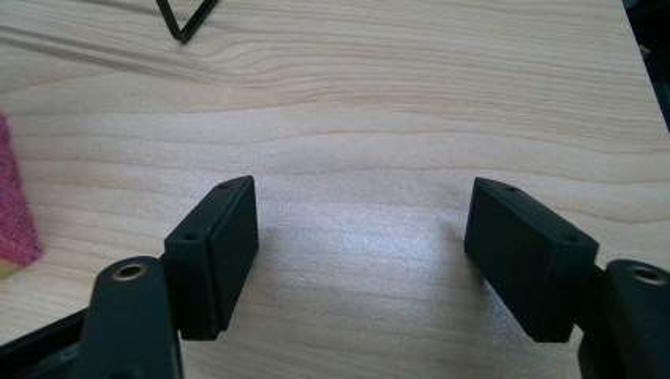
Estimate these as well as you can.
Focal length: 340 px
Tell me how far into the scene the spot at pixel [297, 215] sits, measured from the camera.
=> about 11.1 centimeters
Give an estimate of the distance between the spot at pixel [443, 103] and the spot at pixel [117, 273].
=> about 11.9 centimeters
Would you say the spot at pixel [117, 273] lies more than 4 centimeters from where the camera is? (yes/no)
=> yes
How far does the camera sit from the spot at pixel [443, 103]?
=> about 13.4 centimeters
